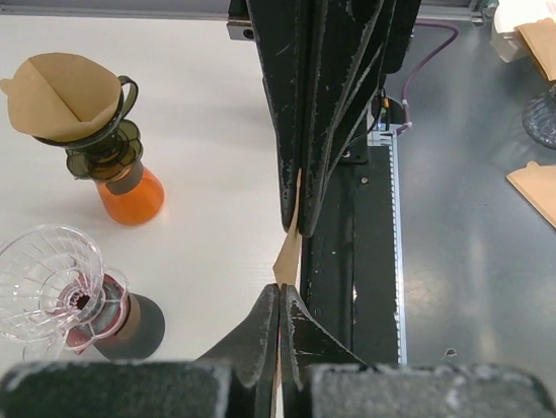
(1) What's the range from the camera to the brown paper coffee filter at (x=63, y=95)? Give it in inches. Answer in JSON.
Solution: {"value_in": 17.1}
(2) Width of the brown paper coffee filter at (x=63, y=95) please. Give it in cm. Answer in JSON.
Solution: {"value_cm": 11.3}
